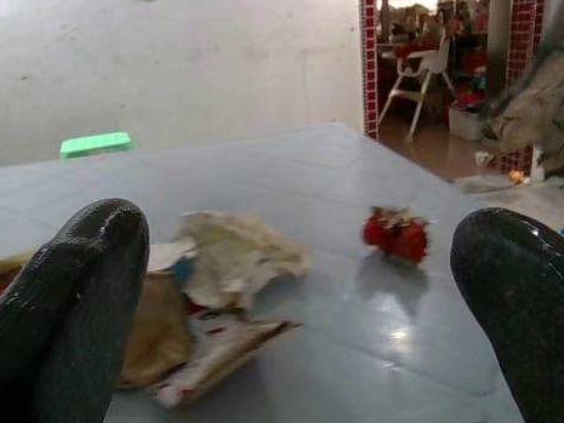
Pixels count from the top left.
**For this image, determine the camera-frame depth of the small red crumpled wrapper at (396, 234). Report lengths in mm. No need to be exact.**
417

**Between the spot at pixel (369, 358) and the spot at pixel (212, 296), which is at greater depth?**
spot at pixel (212, 296)

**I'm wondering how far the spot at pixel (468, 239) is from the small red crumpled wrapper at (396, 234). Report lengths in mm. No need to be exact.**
323

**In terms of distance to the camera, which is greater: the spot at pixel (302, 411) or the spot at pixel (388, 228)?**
spot at pixel (388, 228)

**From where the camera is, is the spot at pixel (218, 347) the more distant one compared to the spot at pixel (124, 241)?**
yes

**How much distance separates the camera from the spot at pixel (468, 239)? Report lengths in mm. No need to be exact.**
99

